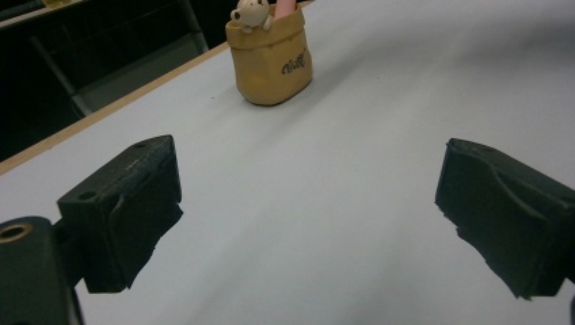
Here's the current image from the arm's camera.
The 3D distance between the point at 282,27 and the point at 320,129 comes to 9.9 centimetres.
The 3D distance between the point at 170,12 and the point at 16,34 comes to 93.3 centimetres.
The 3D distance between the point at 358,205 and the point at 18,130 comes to 165.8 centimetres.
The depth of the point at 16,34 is 81.5 centimetres.
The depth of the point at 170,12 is 161.3 centimetres.
